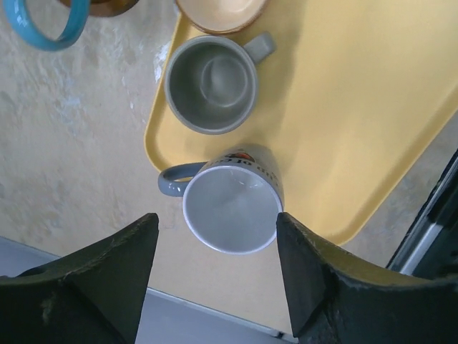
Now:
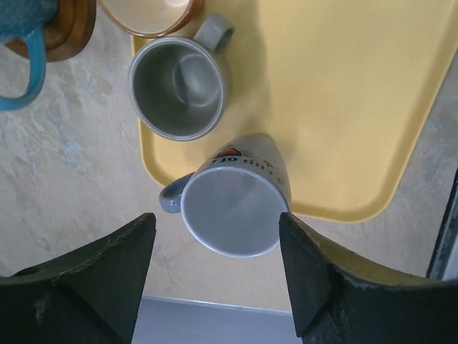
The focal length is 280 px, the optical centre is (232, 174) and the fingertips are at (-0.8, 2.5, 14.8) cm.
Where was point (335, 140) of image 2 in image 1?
[326, 170]
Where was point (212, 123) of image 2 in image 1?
[233, 125]
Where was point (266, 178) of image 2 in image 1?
[273, 188]
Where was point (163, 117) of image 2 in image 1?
[185, 104]
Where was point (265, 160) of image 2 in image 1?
[272, 172]
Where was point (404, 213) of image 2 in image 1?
[360, 250]
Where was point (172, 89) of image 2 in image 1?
[198, 81]
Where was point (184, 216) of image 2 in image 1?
[185, 204]
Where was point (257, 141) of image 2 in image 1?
[261, 152]
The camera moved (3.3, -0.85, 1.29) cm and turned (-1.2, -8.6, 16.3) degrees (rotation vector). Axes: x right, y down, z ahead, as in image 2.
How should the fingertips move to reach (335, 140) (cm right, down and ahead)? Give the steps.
In image 1: (326, 170)
Lens distortion: small
With the camera's turn undone = (326, 170) rotated by (1.2, 8.6, -16.3) degrees = (369, 130)
Parallax in x = 369 - 335 = 34 px
Pixels from centre = 369 - 232 = 137 px
Depth = (focal length * move right - pixels from centre * move ahead) / parallax = (280 * 3.3 - 137 * 1.29) / 34 = (924 - 176.73) / 34 = 747.27 / 34 = 22.0 cm
Right of the camera = (x - centre x) * depth / focal length = (335 - 232) * 22.0 / 280 = 8.1 cm
Down from the camera = (y - centre y) * depth / focal length = (140 - 174) * 22.0 / 280 = -2.7 cm
Offset = (right, down, depth) - fingertips = (8.1, -2.7, 22.0) - (-0.8, 2.5, 14.8) = (8.9, -5.2, 7.2) cm
Between the fingers? no
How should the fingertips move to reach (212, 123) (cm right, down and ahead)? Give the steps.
In image 1: (233, 125)
Lens distortion: small
With the camera's turn undone = (233, 125) rotated by (1.2, 8.6, -16.3) degrees = (260, 114)
Parallax in x = 260 - 212 = 48 px
Pixels from centre = 260 - 232 = 28 px
Depth = (focal length * move right - pixels from centre * move ahead) / parallax = (280 * 3.3 - 28 * 1.29) / 48 = (924 - 36.12) / 48 = 887.88 / 48 = 18.5 cm
Right of the camera = (x - centre x) * depth / focal length = (212 - 232) * 18.5 / 280 = -1.3 cm
Down from the camera = (y - centre y) * depth / focal length = (123 - 174) * 18.5 / 280 = -3.4 cm
Offset = (right, down, depth) - fingertips = (-1.3, -3.4, 18.5) - (-0.8, 2.5, 14.8) = (-0.5, -5.9, 3.7) cm
Between the fingers? no
